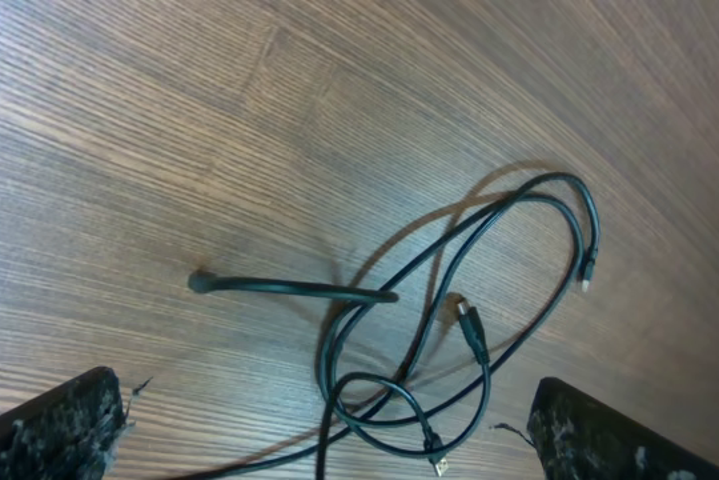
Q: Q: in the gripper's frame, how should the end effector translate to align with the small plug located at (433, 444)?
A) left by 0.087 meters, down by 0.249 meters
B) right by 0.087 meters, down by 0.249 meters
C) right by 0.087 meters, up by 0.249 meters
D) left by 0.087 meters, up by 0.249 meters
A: B) right by 0.087 meters, down by 0.249 meters
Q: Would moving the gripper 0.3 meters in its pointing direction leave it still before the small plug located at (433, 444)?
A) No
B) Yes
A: A) No
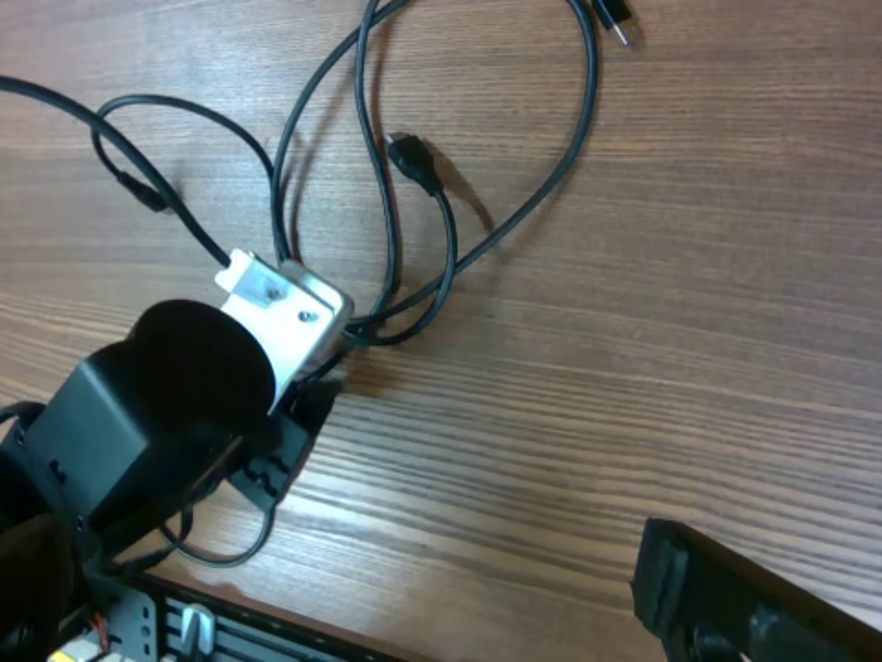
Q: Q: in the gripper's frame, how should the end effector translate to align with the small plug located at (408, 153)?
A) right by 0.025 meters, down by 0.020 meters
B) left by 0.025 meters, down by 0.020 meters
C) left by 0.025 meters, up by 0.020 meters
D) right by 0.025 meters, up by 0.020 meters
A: D) right by 0.025 meters, up by 0.020 meters
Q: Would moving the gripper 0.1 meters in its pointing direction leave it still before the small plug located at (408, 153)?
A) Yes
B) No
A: A) Yes
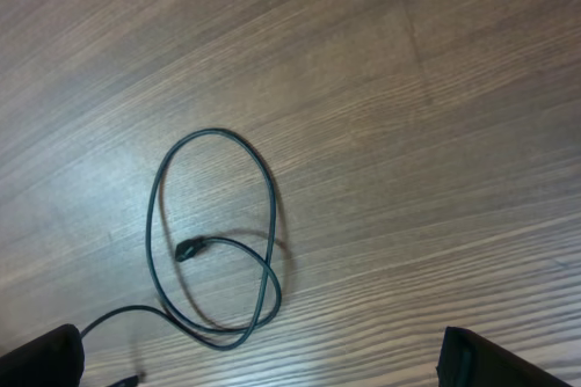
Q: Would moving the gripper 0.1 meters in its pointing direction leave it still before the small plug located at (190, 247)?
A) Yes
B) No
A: A) Yes
